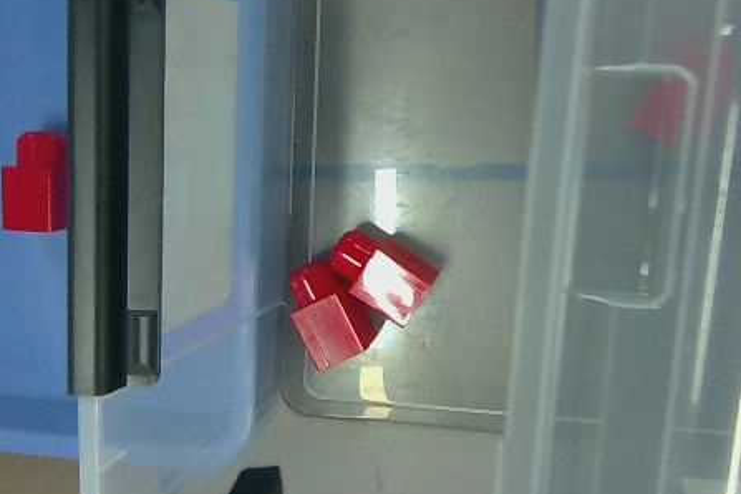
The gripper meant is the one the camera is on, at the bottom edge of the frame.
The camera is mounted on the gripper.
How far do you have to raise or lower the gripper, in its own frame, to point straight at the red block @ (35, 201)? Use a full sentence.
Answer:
The TCP, moving up or down in the gripper's frame to center on the red block @ (35, 201), needs to go 28 mm up.
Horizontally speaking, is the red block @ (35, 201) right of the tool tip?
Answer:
No
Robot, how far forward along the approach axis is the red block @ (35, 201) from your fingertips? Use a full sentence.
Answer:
Ignoring sideways offset, the red block @ (35, 201) is ahead of the fingertips along the gripper's axis by 276 mm.
